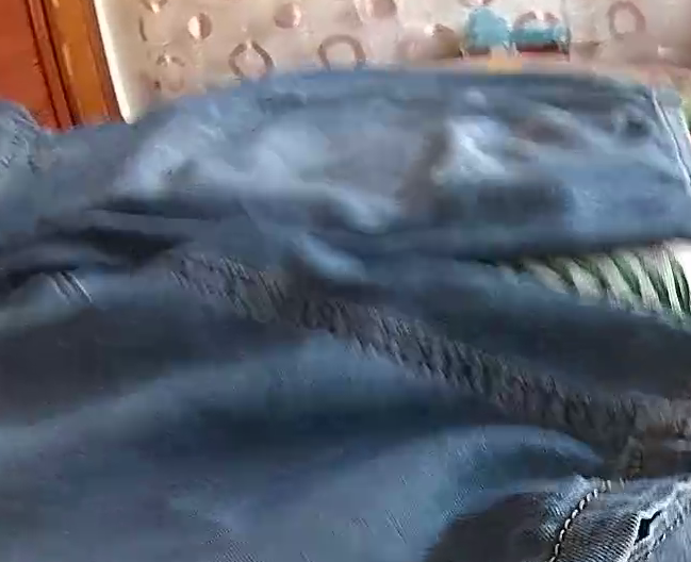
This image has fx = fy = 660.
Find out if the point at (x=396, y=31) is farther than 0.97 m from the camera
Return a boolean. True
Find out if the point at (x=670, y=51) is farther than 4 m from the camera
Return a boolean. False
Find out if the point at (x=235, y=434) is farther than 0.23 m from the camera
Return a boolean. False
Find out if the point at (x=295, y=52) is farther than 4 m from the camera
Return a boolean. False
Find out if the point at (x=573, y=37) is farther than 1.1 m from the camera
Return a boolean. True
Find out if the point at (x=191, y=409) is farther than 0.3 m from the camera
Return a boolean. False
